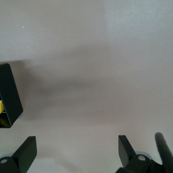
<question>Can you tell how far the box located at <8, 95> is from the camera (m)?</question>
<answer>about 0.512 meters</answer>
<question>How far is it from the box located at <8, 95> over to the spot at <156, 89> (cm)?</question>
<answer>about 54.0 centimeters</answer>
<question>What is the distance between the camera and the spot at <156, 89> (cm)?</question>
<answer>about 49.6 centimeters</answer>
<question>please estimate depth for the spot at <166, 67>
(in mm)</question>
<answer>about 465 millimeters</answer>
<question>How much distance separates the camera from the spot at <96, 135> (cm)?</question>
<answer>about 60.7 centimeters</answer>
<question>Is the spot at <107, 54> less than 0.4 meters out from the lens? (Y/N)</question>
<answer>N</answer>
